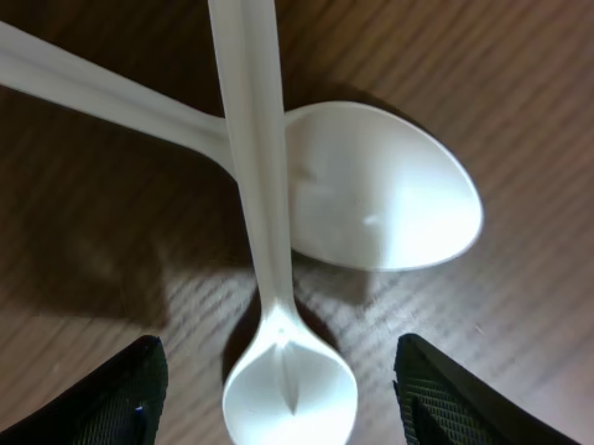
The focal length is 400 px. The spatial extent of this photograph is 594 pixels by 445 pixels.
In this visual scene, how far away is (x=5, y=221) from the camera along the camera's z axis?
0.09 m

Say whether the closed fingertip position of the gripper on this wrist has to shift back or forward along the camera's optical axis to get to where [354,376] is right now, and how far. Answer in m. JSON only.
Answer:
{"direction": "forward", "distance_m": 0.023}

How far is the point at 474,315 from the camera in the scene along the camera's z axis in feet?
0.38

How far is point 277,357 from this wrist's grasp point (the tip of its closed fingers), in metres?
0.01

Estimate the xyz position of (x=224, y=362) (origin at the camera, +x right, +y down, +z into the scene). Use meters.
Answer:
(-0.020, 0.039, 0.111)

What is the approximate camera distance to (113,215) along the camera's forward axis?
9.2 centimetres

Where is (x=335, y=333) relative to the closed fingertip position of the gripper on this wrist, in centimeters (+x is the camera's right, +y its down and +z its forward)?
(1.6, -0.4, 1.7)

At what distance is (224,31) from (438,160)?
55mm

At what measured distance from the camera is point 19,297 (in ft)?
0.31

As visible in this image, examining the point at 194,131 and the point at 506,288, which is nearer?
the point at 194,131

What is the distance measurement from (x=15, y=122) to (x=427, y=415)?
0.10m

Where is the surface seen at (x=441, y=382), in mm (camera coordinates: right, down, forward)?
(26, 29, 73)

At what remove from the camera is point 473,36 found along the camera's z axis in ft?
0.29

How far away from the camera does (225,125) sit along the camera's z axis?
88mm

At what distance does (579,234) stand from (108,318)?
0.416 ft

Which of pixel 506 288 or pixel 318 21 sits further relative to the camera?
pixel 506 288

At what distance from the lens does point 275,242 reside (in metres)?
0.10

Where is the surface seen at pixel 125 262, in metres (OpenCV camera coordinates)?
(-0.042, 0.010, 0.096)

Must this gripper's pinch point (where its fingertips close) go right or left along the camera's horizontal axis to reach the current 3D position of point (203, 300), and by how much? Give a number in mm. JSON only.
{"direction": "left", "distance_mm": 18}

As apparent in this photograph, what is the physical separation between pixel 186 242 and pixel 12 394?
0.220ft

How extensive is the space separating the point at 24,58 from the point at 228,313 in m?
0.07

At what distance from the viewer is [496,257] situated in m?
0.11

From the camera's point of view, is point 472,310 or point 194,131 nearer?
point 194,131

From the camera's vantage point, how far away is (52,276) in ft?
0.31

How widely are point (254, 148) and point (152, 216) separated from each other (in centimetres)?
3.0
